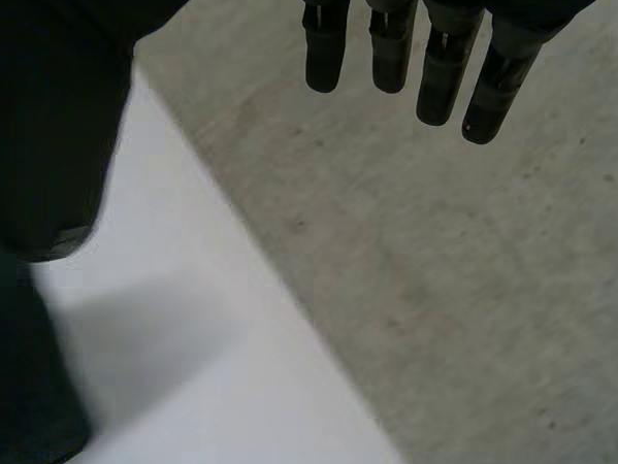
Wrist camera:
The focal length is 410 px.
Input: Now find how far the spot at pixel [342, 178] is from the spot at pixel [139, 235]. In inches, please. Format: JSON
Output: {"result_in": 12.0}
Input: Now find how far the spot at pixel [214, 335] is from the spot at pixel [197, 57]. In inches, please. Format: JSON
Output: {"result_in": 17.9}
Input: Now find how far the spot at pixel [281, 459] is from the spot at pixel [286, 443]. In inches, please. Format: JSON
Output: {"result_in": 0.9}
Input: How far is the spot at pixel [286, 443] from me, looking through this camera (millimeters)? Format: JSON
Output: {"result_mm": 389}
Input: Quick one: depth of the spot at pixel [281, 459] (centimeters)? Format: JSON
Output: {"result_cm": 36.7}
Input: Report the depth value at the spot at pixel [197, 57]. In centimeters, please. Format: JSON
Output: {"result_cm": 63.8}
